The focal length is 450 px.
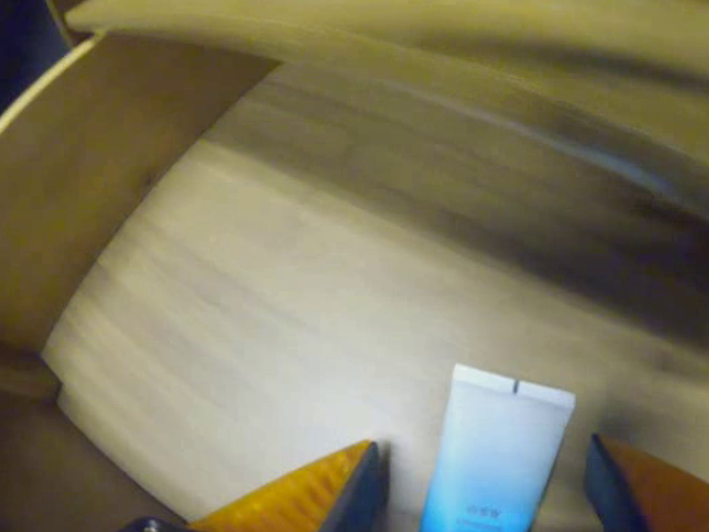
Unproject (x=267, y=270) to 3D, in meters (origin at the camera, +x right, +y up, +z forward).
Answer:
(-0.039, -0.002, 0.193)

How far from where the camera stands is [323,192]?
8.07 inches

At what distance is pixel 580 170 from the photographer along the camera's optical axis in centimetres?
18.4

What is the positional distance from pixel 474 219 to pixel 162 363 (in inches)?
6.16

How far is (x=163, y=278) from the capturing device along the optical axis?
0.202 metres

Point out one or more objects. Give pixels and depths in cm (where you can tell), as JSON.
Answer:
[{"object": "pulled-out wooden drawer", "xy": [57, 181]}, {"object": "white-to-blue squeeze tube", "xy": [486, 497], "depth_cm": 11.9}]

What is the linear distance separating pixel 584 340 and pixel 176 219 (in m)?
0.201

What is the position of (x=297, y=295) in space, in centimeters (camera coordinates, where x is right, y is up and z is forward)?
(-2.4, -1.4, 18.5)

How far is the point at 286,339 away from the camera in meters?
0.179

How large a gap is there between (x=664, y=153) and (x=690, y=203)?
13 mm

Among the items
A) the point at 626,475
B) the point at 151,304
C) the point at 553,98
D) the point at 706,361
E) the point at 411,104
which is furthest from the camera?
the point at 411,104

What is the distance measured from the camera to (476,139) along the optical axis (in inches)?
8.08

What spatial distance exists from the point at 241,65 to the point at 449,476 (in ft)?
0.828

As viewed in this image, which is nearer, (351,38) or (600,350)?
(351,38)

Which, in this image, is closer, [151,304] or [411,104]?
[151,304]

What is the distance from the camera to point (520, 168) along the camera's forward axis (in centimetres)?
19.3

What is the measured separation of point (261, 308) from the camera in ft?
0.610

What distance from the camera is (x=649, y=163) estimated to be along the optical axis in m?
0.066
